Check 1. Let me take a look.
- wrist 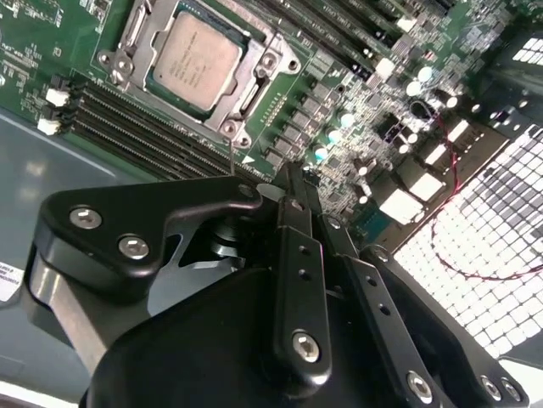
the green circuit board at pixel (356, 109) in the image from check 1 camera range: 208 millimetres
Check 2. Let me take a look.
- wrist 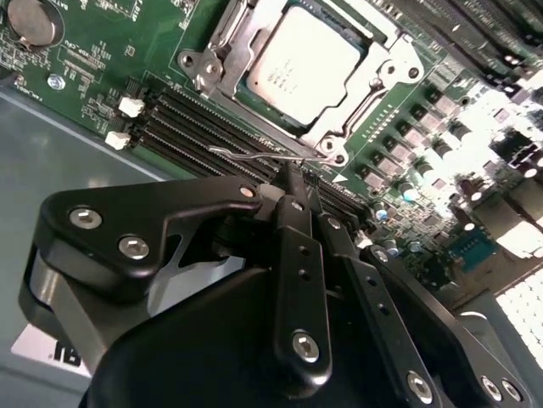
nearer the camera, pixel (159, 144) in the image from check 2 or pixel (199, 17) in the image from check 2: Pixel (199, 17) in the image from check 2
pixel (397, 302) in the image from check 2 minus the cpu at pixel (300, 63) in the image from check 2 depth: -50 millimetres
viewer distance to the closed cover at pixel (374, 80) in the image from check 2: 161 millimetres
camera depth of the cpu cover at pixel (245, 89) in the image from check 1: 196 millimetres
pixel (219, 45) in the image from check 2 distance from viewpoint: 152 millimetres
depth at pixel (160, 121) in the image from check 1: 212 millimetres
